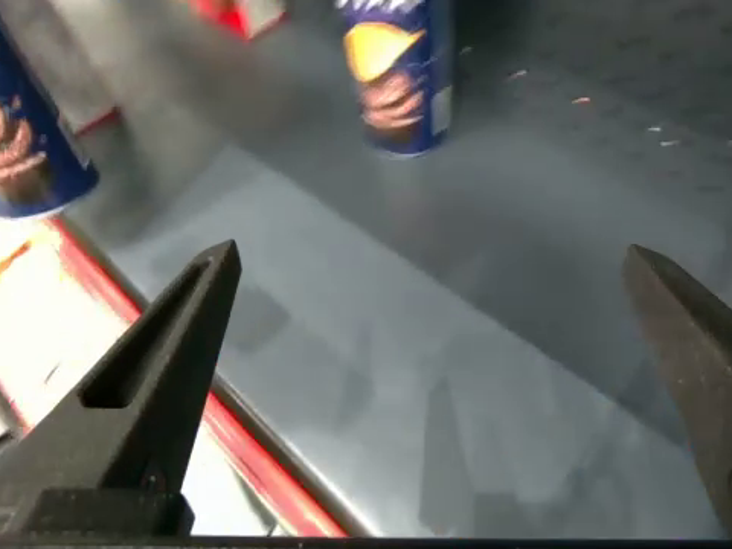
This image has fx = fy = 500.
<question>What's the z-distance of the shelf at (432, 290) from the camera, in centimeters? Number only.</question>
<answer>31.7</answer>
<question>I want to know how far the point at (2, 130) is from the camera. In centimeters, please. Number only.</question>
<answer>28.8</answer>
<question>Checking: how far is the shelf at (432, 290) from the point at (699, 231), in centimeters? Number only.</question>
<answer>17.4</answer>
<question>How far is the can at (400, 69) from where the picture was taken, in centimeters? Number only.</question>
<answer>32.5</answer>
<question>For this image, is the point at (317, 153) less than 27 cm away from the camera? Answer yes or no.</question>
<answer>no</answer>
